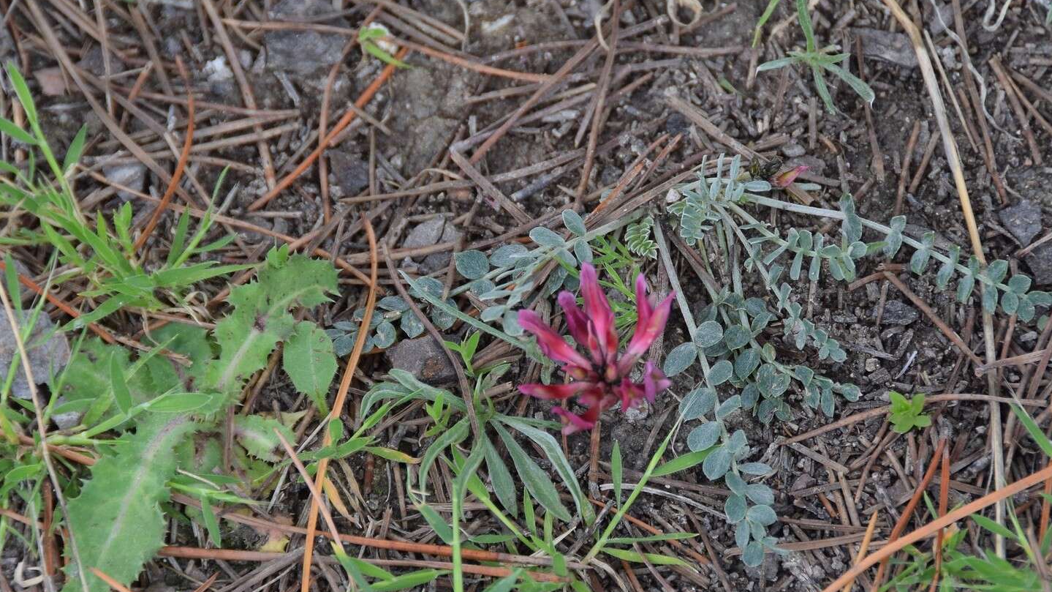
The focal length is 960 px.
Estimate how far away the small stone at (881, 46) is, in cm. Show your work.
Edges: (853, 32), (915, 51)
Real size: about 16.3 cm
Apparent size = sqrt((915 - 853)^2 + (51 - 32)^2) = 65 px
Depth = focal length * real size / apparent size = 960 * 16.3 / 65 = 240.7 cm
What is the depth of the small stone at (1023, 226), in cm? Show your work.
Edges: (1007, 206), (1034, 241)
Real size: about 10.5 cm
Apparent size = sqrt((1034 - 1007)^2 + (241 - 206)^2) = 44 px
Depth = focal length * real size / apparent size = 960 * 10.5 / 44 = 229.1 cm
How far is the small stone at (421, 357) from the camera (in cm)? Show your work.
Edges: (387, 358), (449, 358)
Real size: about 14.9 cm
Apparent size = 449 - 387 = 62 px
Depth = focal length * real size / apparent size = 960 * 14.9 / 62 = 230.7 cm
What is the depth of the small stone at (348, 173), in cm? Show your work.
Edges: (348, 151), (348, 197)
Real size: about 11.7 cm
Apparent size = 197 - 151 = 46 px
Depth = focal length * real size / apparent size = 960 * 11.7 / 46 = 244.2 cm
